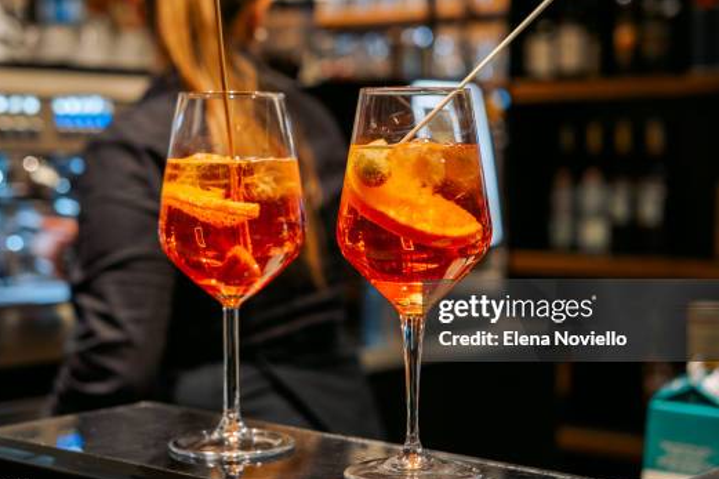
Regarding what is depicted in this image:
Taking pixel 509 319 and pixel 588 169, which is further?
pixel 588 169

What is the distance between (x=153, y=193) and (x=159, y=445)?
72 centimetres

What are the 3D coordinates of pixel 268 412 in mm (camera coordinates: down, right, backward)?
(249, -132, -1846)

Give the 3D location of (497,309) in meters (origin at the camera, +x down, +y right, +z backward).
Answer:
(0.05, 0.11, -1.00)

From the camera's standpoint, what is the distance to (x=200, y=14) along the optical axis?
179 centimetres

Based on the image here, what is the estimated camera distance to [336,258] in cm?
206

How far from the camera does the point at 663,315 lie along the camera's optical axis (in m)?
0.99

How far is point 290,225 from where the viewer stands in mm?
1056

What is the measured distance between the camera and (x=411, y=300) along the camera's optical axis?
3.13 ft

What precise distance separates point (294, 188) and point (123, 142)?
0.73 metres

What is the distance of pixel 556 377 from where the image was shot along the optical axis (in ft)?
14.1

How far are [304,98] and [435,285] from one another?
3.71ft

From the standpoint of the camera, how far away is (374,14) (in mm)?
5850

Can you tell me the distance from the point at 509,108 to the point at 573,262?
28.3 inches

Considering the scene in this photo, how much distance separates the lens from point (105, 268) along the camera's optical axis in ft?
5.61

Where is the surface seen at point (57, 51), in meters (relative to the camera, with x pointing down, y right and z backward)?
(-0.56, -0.90, -3.79)

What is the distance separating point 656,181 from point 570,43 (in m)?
0.57

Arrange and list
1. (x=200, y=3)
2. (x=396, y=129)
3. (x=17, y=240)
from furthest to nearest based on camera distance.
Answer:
(x=17, y=240) > (x=200, y=3) > (x=396, y=129)

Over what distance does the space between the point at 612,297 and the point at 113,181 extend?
3.03 ft

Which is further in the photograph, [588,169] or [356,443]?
[588,169]

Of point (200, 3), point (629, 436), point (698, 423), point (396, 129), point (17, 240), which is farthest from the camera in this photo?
point (629, 436)

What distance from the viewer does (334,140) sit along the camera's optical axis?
2.04m

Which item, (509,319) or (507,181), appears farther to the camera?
(507,181)
